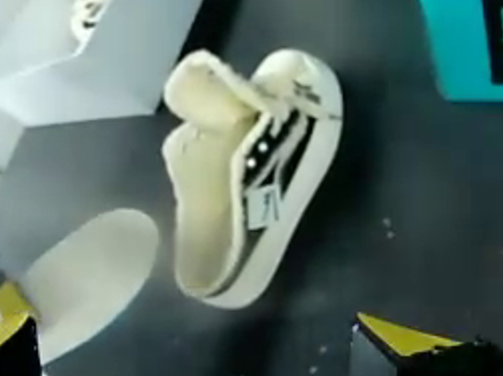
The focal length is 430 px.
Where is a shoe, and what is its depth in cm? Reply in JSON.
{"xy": [255, 147], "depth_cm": 32.6}
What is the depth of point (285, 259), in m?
0.368
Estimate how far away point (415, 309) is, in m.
0.280
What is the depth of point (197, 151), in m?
0.374
